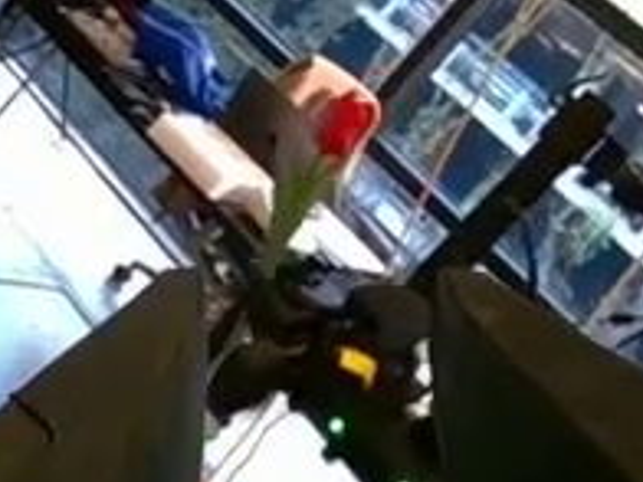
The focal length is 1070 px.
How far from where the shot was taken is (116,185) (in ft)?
12.444

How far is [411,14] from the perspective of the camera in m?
3.594

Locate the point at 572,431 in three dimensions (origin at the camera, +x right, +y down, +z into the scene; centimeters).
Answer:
(1.7, 1.3, 7.6)

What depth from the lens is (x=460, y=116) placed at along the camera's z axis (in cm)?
353.7

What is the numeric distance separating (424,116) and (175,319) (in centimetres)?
352.1

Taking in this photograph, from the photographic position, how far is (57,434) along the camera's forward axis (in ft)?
0.234

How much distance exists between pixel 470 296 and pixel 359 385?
0.598m

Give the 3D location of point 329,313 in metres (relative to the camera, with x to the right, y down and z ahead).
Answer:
(0.003, 0.047, 0.728)

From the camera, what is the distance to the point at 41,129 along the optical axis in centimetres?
385.2

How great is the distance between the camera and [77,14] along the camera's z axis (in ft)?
7.907

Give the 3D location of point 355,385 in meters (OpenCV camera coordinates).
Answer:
(0.019, 0.091, 0.695)

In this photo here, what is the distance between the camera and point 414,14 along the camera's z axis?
141.31 inches

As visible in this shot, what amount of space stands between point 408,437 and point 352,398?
4.2 centimetres

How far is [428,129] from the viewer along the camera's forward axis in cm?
357.5

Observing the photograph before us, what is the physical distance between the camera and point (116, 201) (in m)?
3.733

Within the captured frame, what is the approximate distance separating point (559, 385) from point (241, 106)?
2.544m
